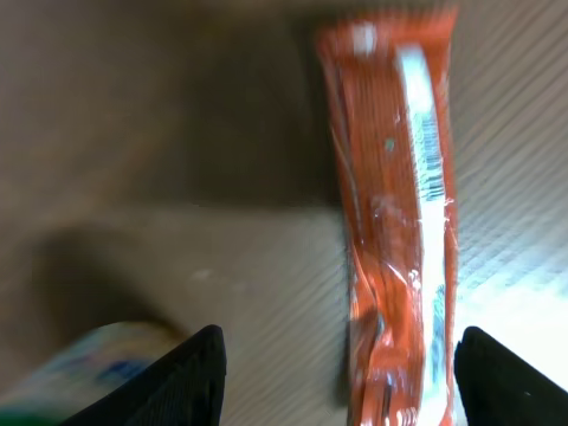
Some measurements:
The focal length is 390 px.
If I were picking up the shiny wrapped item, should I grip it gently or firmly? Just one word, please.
Gently
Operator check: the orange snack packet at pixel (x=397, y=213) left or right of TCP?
right
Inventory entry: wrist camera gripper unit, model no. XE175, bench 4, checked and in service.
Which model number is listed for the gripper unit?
XE175
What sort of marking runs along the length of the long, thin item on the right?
A pale lengthwise stripe
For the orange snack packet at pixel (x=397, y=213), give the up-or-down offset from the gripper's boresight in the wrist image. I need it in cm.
up by 1.7 cm
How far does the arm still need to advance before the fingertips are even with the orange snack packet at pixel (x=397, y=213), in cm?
4.3 cm
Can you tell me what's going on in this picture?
A blurry close-up shows a long, narrow orange-red packet with a pale strip lying on a brownish surface, with dark gripper fingertips at the bottom edge and a green and whitish object in the lower left corner.
